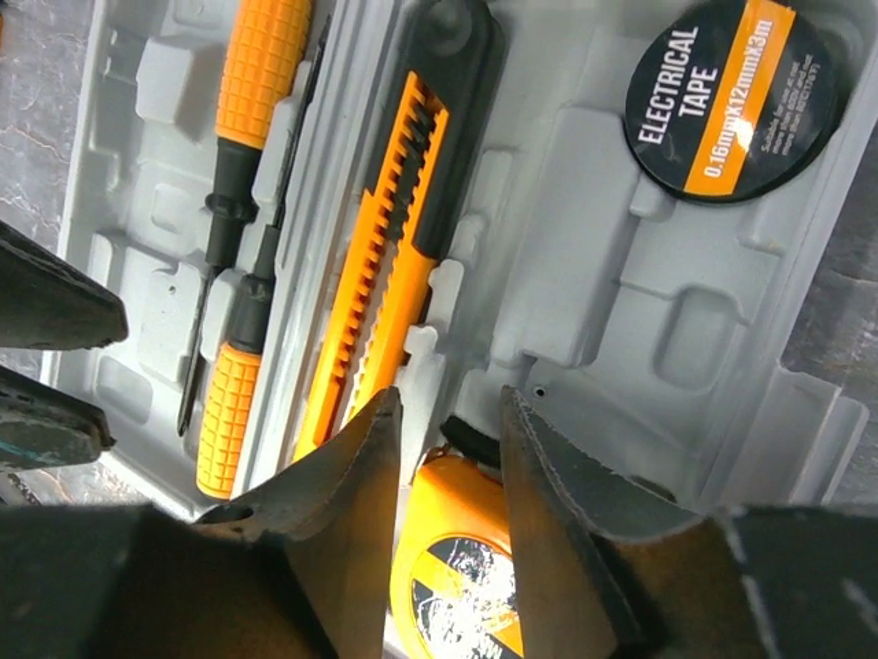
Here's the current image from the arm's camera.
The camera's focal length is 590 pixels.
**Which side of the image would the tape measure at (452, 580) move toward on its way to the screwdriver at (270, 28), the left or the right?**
left

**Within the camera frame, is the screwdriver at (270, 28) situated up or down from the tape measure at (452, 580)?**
up

